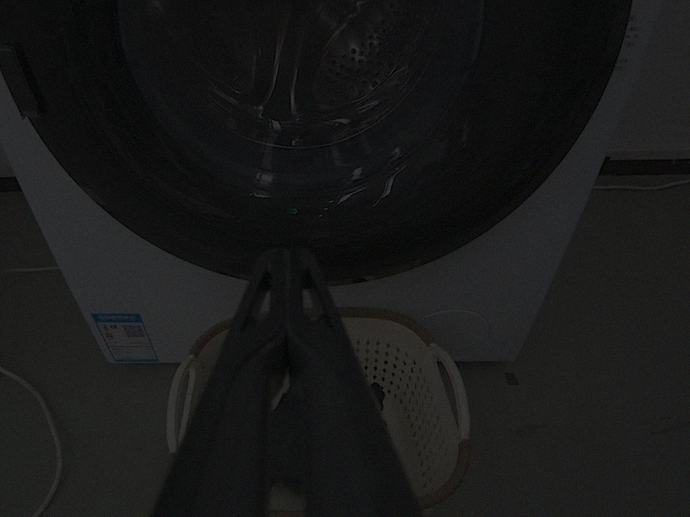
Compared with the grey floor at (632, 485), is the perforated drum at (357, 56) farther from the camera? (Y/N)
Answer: N
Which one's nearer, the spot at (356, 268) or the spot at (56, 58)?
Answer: The spot at (56, 58)
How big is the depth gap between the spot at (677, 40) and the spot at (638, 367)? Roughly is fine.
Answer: ~8 in
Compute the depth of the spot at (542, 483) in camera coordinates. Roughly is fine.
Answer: ~23 in
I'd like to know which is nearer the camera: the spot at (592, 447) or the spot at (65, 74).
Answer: The spot at (65, 74)
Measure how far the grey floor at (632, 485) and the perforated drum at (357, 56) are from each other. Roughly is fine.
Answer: ~24 in
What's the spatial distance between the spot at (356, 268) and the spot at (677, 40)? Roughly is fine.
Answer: ~36 in
